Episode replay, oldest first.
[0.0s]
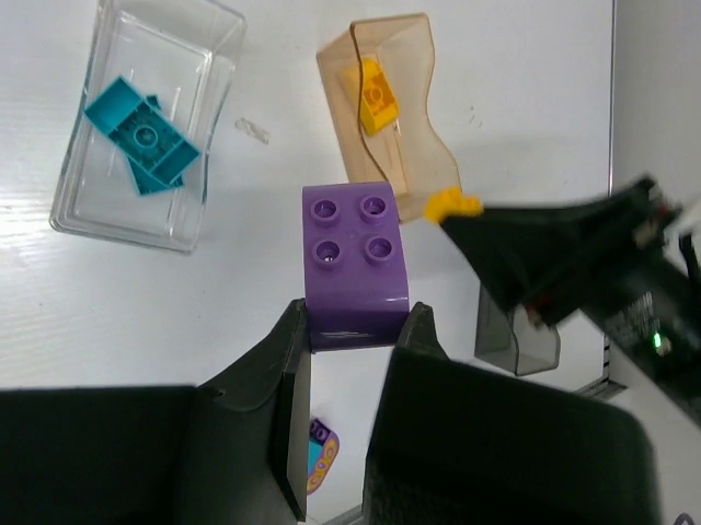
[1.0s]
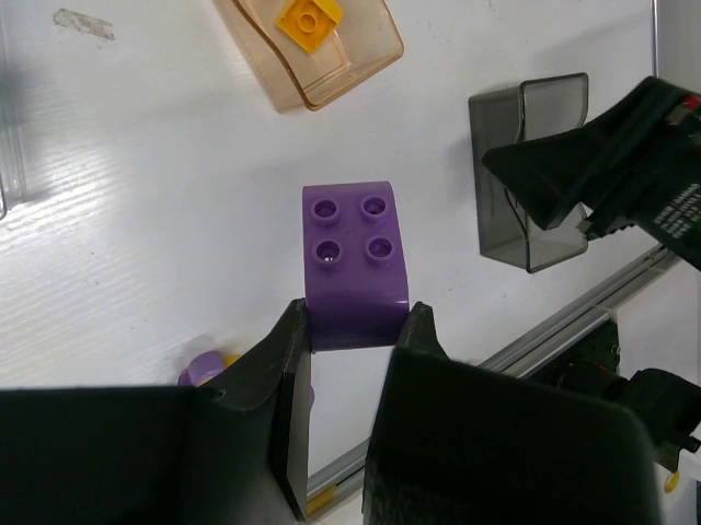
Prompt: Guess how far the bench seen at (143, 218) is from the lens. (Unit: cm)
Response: 28.5 centimetres

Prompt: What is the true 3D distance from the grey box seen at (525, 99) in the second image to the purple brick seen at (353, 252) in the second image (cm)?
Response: 27.1 centimetres

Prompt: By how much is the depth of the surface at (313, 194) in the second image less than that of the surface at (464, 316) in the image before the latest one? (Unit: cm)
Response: 36.1 centimetres

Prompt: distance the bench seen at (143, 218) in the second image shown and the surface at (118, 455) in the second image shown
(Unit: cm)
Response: 28.5 centimetres

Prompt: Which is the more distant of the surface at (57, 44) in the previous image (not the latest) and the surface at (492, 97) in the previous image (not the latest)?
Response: The surface at (492, 97) in the previous image (not the latest)

